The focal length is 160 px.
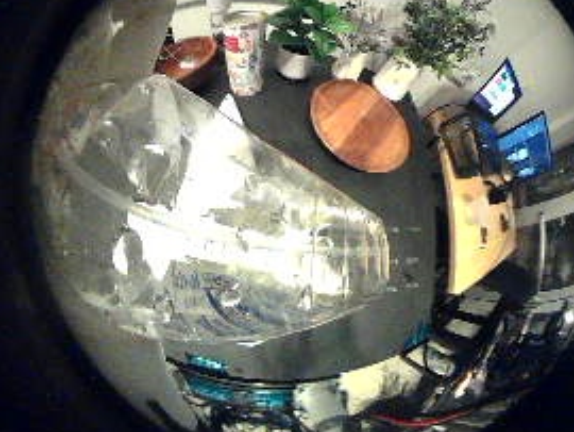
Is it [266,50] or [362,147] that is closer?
[362,147]

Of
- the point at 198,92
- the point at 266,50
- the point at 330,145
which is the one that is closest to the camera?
the point at 330,145

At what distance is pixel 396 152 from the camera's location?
0.284 metres

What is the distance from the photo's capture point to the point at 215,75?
29.9 cm

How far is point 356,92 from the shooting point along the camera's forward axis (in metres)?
0.291

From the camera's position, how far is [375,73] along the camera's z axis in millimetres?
351

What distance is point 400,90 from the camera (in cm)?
25.8

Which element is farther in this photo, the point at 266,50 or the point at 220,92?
the point at 266,50

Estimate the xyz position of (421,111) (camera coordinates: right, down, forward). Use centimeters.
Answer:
(62.9, -48.0, 46.3)

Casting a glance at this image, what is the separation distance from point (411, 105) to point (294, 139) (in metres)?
0.469

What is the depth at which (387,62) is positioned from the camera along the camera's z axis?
0.755 feet

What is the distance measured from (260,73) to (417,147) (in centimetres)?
47.5

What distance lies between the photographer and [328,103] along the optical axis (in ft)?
0.921

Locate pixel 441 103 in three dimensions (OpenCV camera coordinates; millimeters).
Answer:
(675, -484, 365)

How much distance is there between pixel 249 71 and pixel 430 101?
29.87 inches

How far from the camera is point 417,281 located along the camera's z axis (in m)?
0.299

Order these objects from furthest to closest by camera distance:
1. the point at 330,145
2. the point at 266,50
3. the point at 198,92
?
the point at 266,50
the point at 198,92
the point at 330,145

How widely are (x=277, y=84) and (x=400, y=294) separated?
0.597 m

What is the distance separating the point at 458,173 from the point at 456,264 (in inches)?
13.09

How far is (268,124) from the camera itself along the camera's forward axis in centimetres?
30.7

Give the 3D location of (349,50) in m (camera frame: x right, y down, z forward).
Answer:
(0.102, -0.311, 0.179)

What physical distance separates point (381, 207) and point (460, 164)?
0.470m
